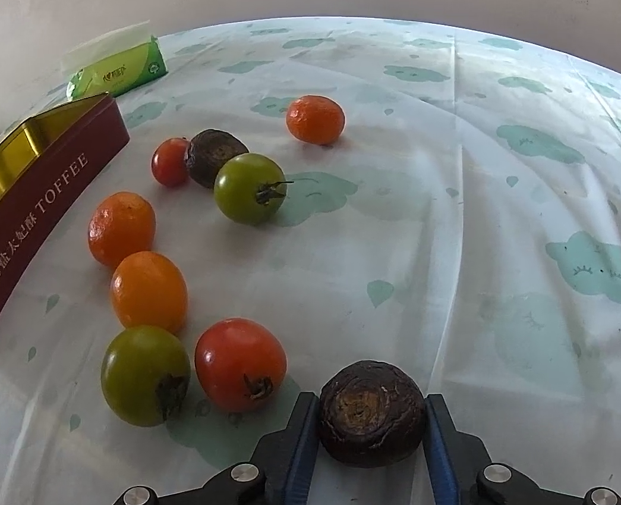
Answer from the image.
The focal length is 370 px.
how much further back is the orange fruit at <315, 120> compared to the green tomato at <146, 376>
In cm, please. Reply in plain English. Behind the green tomato at <146, 376>, at a greater camera distance, sits the orange fruit at <315, 120>, by 11.2 cm.
Compare the spot at <443, 117> with the small red tomato at <170, 162>: which one is closer to the camera? Reply in plain English. Of the spot at <443, 117> and the small red tomato at <170, 162>, the shallower in depth is the small red tomato at <170, 162>.
Between the spot at <290, 37> and the white cloth at <546, 191>, which is further from where the shot was taken? Reply in plain English. Given the white cloth at <546, 191> and the spot at <290, 37>, the farther one from the lens is the spot at <290, 37>.
